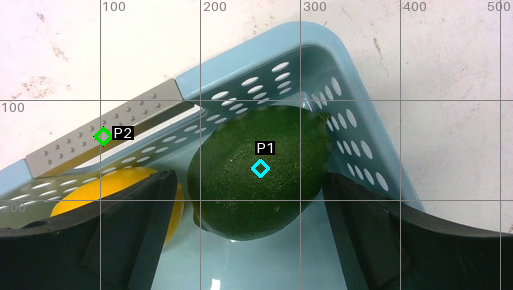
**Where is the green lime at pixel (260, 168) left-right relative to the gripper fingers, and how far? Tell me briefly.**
For the green lime at pixel (260, 168): 0.2in to the right.

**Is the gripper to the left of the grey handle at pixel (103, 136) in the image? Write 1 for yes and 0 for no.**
0

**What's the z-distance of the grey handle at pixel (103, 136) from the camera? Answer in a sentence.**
That's 4.4in.

